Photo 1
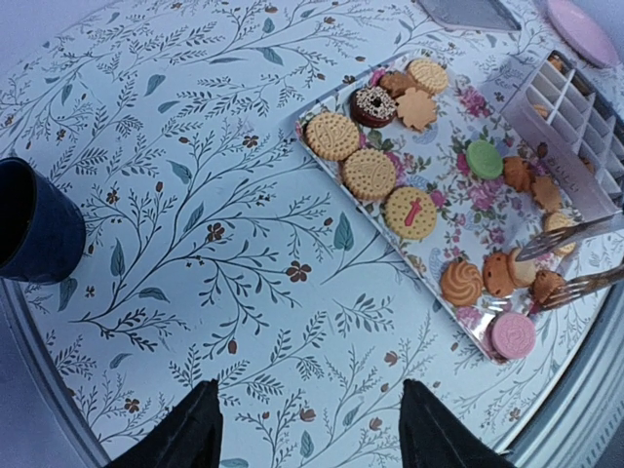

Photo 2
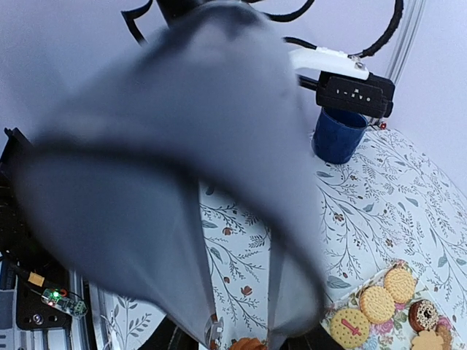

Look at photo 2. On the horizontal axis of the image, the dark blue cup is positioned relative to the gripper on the right.
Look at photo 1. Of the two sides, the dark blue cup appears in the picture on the left.
